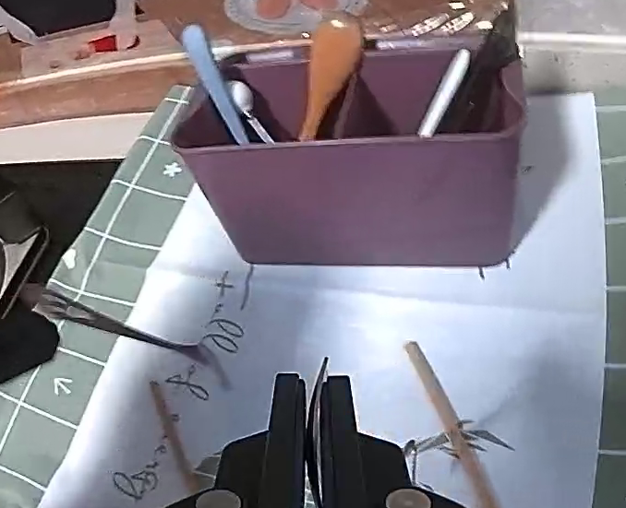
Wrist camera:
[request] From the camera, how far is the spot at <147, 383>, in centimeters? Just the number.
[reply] 33.7
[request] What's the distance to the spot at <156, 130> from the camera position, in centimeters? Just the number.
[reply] 46.6
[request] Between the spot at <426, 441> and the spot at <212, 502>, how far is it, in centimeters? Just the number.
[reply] 21.6
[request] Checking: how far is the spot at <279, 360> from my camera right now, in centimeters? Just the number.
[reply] 32.7
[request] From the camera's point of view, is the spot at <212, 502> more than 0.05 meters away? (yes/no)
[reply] Yes
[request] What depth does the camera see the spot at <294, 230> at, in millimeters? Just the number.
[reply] 335
